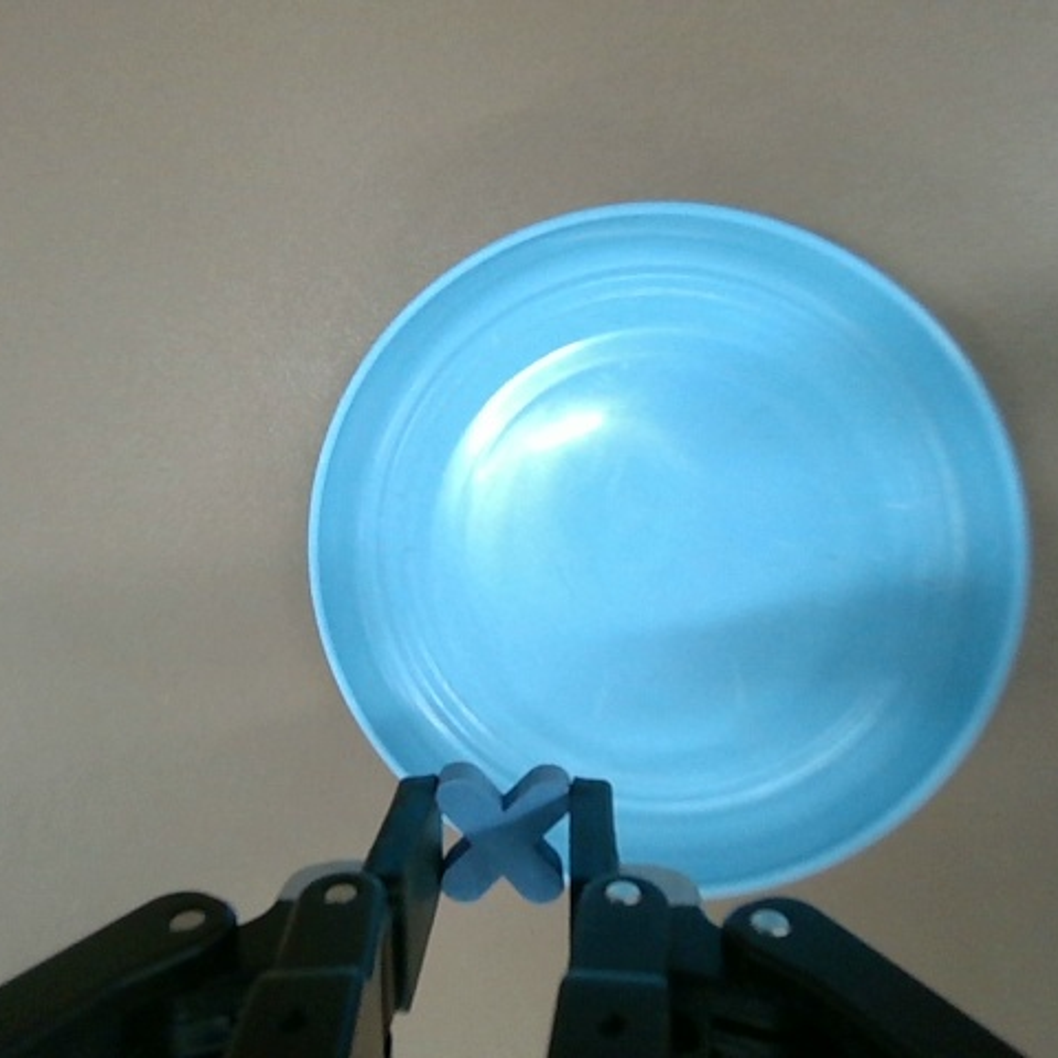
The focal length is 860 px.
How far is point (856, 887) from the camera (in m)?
0.273
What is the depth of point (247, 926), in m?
0.118
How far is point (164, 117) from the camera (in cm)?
26.3
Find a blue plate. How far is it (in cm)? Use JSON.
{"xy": [668, 519], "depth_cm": 25.7}
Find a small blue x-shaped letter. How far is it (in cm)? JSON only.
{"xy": [501, 843], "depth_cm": 15.0}
